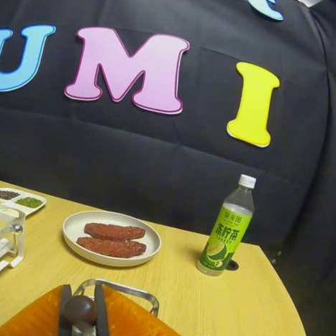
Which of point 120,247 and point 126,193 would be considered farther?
point 126,193

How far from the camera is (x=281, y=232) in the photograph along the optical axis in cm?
78.6

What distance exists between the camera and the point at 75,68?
0.597 m

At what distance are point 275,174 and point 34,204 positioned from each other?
2.378ft

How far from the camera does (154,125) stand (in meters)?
0.649

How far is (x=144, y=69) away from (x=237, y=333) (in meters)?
0.714

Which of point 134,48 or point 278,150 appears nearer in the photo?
point 134,48

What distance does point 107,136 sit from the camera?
63.6 cm

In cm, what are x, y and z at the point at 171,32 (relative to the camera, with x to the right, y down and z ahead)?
(5.6, -47.9, 62.1)

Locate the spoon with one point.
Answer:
(80, 312)

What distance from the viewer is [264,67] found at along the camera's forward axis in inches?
26.61

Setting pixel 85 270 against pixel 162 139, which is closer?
pixel 85 270

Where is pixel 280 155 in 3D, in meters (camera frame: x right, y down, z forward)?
(0.389, -0.055, 0.728)

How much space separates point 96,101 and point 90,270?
0.504 meters

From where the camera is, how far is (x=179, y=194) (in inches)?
26.94

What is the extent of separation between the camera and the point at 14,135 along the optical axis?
60.3 centimetres

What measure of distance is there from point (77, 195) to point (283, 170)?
0.682 m

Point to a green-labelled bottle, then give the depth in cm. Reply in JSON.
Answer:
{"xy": [227, 229], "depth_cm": 39.8}

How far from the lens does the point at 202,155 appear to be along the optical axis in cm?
68.0
